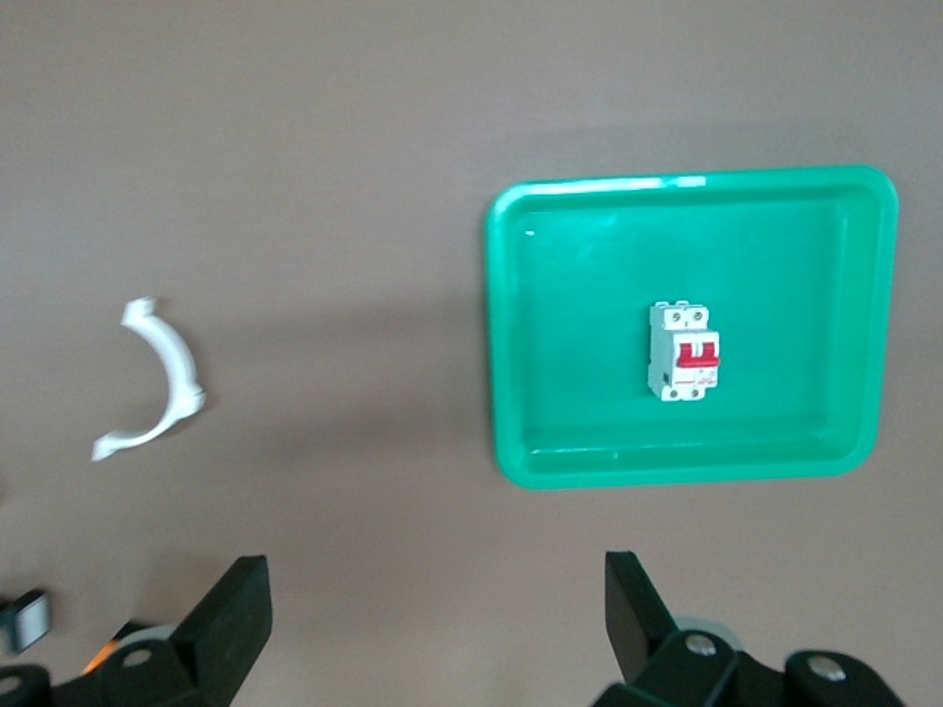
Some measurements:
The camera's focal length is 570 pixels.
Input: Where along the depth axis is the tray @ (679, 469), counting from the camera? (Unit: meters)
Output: about 0.50 meters
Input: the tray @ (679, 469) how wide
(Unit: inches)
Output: about 13 inches
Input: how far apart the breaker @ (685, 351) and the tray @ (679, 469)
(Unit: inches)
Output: about 5 inches
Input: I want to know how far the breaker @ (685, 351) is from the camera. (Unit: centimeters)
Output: about 44 centimeters
